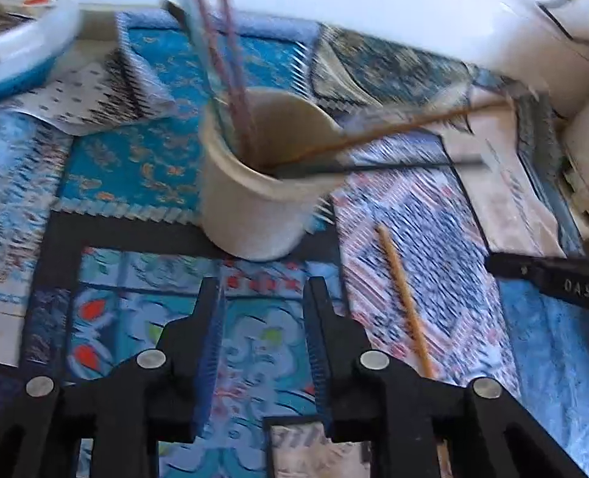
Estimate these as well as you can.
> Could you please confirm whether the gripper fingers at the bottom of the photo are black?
Yes, they are black.
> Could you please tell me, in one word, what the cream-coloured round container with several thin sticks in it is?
Cup
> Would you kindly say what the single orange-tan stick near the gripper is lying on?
The orange-tan stick is lying on a patterned patchwork cloth.
> What is the distance between the camera and the beige cup @ [254, 193]?
20.2 cm
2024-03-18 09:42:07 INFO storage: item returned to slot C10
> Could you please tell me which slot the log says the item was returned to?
The item was returned to slot C10.
> How far is the spot at pixel [120, 338] from where the picture was taken?
22.2 cm
